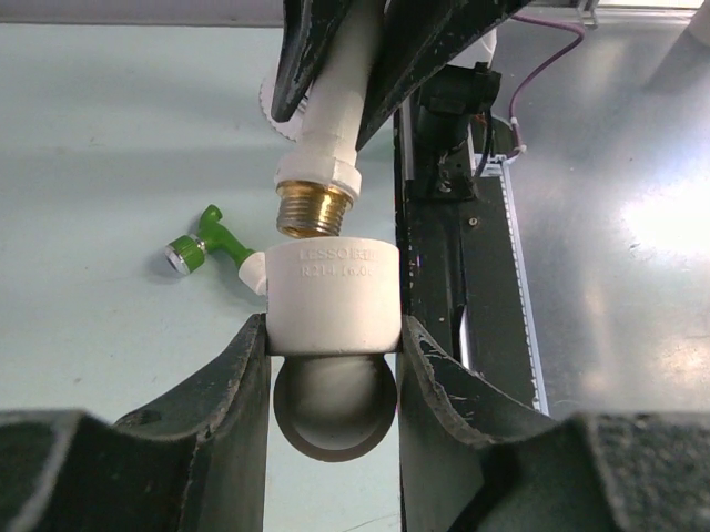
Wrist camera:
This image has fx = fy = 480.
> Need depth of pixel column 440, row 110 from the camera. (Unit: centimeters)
The camera is 52.5 cm from pixel column 440, row 110.
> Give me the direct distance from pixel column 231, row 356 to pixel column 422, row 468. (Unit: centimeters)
roughly 4.7 cm
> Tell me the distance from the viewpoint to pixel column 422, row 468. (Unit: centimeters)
It's about 9.1 cm away.
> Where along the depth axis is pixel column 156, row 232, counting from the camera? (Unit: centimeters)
Maybe 55.5 cm.
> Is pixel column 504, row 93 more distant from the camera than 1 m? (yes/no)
No.
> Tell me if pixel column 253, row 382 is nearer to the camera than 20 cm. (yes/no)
Yes.
